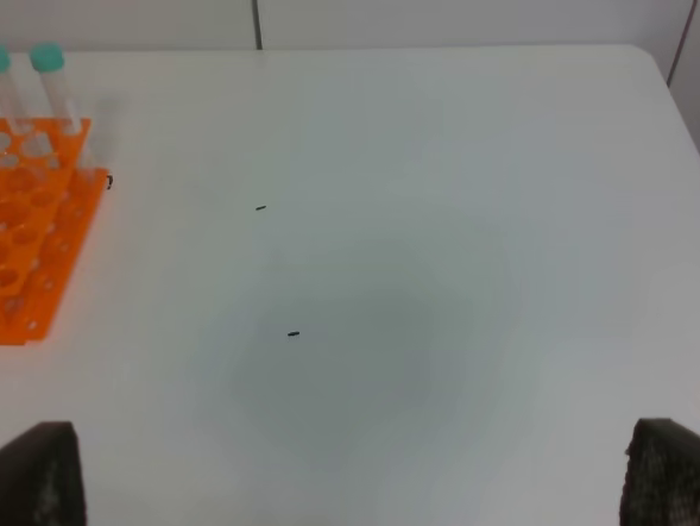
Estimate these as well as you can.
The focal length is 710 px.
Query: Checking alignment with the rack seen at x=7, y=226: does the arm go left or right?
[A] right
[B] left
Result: B
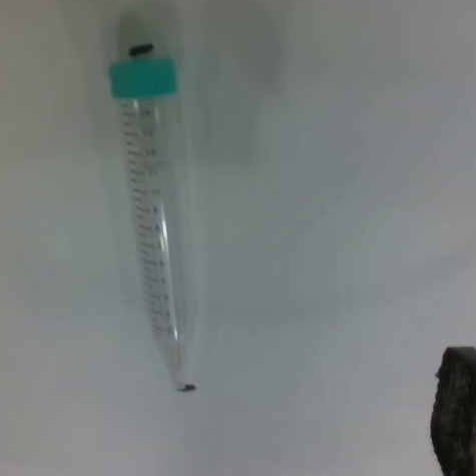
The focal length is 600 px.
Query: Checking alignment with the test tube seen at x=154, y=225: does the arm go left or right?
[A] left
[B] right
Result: A
